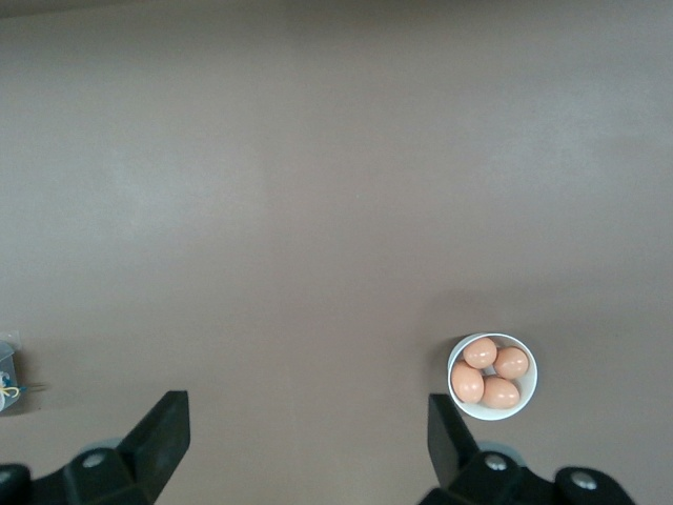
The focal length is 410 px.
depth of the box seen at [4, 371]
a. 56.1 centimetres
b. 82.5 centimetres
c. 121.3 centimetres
a. 56.1 centimetres
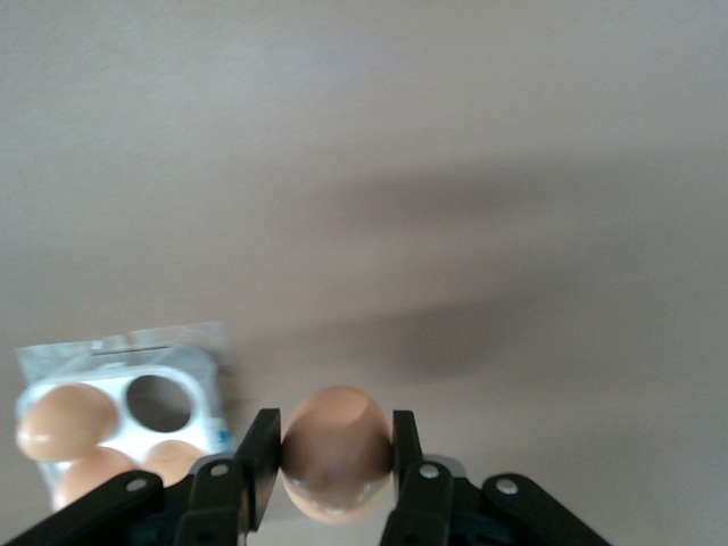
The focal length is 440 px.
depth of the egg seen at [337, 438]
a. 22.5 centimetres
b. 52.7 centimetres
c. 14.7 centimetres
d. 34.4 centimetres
c. 14.7 centimetres
